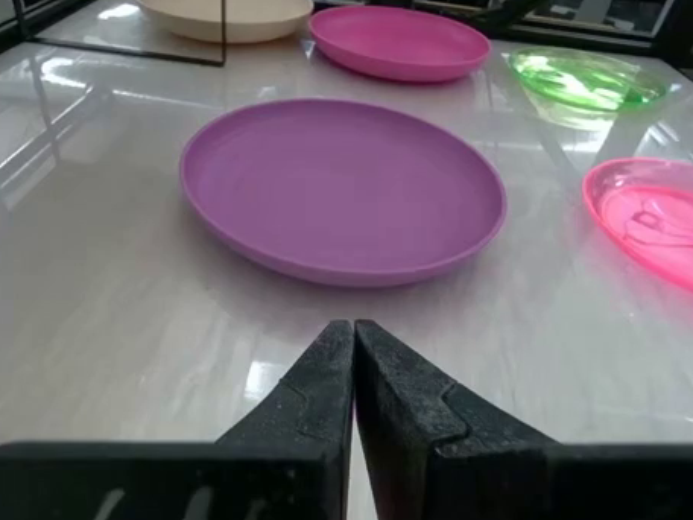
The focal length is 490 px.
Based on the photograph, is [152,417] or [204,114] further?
[204,114]

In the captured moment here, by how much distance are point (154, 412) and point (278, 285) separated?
0.10 m

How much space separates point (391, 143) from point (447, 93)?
6.30 inches

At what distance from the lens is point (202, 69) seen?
1.572 ft

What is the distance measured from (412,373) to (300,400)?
0.02m

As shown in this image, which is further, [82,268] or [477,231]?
[477,231]

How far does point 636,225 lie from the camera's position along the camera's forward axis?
356mm

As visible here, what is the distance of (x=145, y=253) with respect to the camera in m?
0.27

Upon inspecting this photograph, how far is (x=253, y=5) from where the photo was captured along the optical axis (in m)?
0.62

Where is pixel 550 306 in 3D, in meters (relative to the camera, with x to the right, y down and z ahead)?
(0.115, 0.026, 0.287)

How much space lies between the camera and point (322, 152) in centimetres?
37.0

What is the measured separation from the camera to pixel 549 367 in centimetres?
25.3

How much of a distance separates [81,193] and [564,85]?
49.1 cm

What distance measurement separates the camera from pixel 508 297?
0.29 metres

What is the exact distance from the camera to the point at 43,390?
201 mm

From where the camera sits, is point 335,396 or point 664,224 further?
point 664,224

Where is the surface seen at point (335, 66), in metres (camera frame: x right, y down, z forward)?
(-0.013, -0.207, 0.527)

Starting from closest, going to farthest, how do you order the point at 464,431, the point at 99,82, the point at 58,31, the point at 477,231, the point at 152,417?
1. the point at 464,431
2. the point at 152,417
3. the point at 477,231
4. the point at 99,82
5. the point at 58,31

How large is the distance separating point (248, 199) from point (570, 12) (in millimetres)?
641

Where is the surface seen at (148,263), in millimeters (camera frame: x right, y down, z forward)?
(-112, 2, 268)

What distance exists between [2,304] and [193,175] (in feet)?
0.42

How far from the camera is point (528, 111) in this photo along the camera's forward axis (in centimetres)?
49.6

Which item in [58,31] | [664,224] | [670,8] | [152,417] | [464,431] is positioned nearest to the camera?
[464,431]
